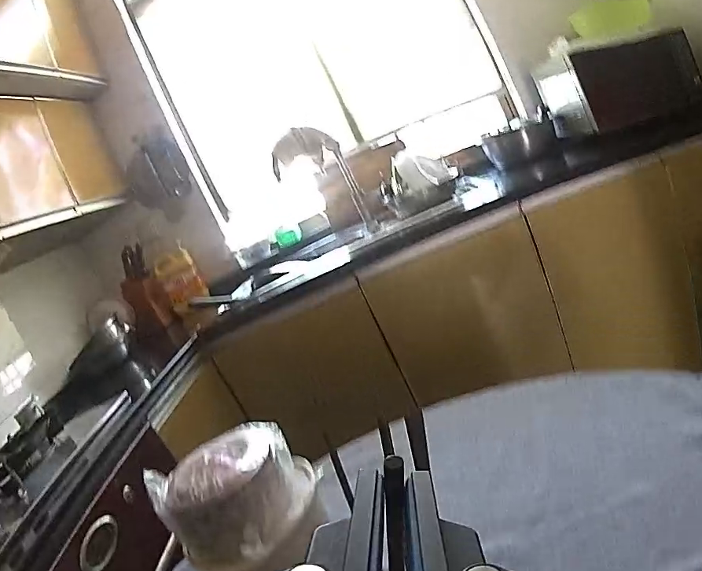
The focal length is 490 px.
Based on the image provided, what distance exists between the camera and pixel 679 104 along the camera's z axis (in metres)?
1.13

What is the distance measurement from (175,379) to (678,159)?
133.7 cm

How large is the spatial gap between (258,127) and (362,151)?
393 millimetres

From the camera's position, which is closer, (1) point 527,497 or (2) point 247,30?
(1) point 527,497

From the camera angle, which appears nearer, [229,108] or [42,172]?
[42,172]

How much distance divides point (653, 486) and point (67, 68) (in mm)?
1819

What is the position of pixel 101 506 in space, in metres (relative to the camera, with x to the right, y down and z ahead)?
(-0.395, 0.322, 0.618)

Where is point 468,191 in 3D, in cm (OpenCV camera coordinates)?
(31.1, -26.0, 126.9)

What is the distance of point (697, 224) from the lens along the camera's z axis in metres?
1.03

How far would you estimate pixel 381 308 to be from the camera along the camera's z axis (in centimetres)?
115.2

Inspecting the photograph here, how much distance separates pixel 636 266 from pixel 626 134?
36.7 cm

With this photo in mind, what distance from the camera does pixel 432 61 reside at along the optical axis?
5.213 feet

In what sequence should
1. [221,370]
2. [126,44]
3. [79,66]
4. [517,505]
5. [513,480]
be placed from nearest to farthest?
[517,505] → [513,480] → [221,370] → [79,66] → [126,44]

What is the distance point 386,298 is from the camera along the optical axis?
114.5cm

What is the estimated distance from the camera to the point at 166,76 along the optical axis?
1.63 metres

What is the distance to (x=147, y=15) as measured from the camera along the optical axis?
156.1 centimetres

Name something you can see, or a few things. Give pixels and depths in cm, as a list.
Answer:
- table (656, 510): 33.6 cm
- plastic-wrapped white container (235, 502): 42.9 cm

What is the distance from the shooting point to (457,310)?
1141 mm
